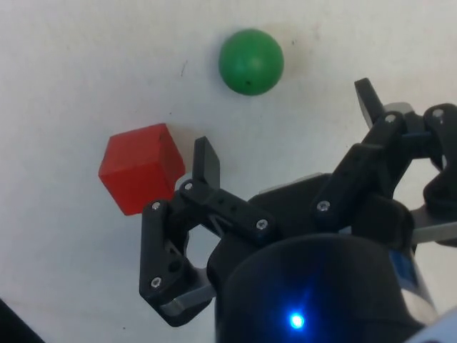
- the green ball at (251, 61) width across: 1.7 in
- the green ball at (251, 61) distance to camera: 11.0 in
